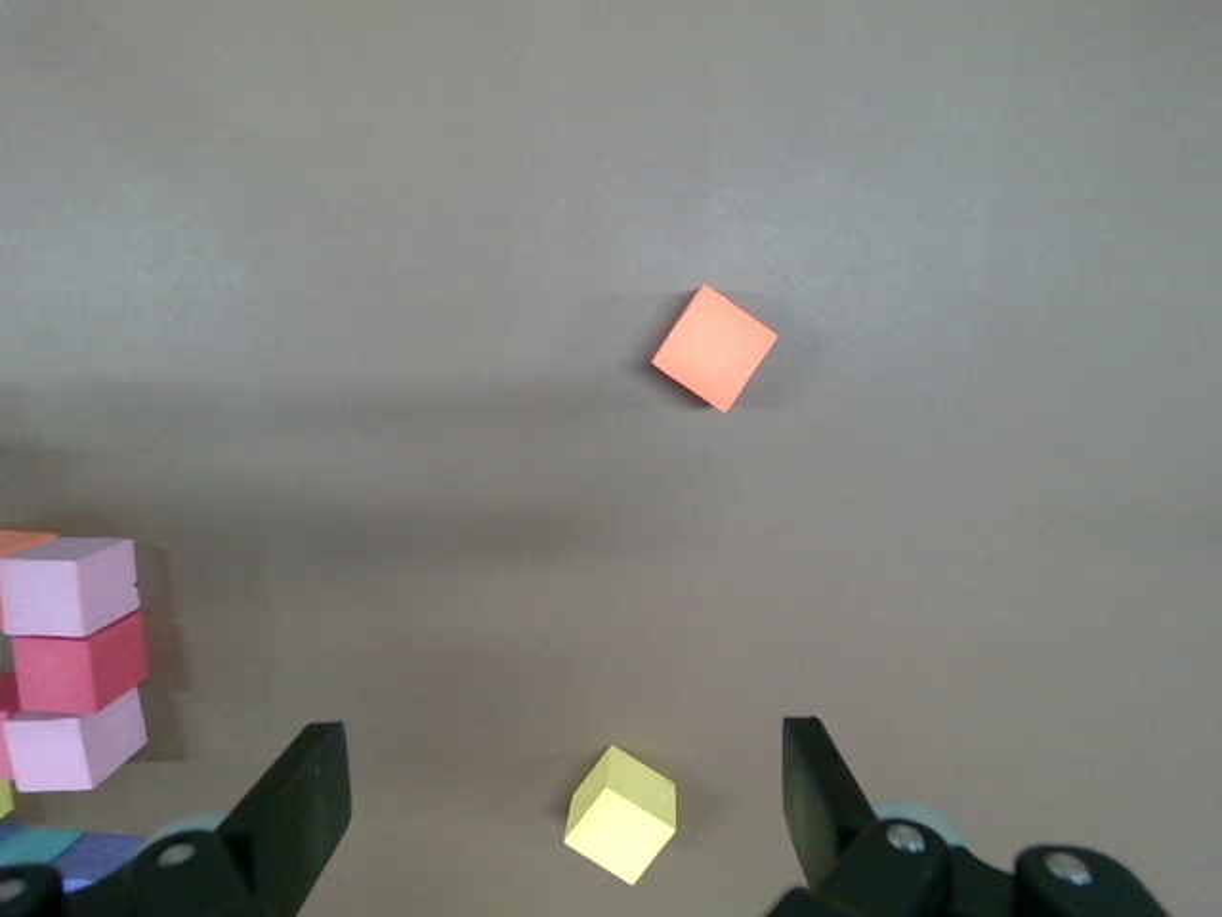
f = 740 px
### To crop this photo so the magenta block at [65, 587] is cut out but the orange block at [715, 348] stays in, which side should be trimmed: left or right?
Left

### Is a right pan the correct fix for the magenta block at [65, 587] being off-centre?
No

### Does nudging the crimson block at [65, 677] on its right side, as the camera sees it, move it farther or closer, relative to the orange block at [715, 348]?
Farther

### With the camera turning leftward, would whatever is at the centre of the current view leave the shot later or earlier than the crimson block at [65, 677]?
Earlier

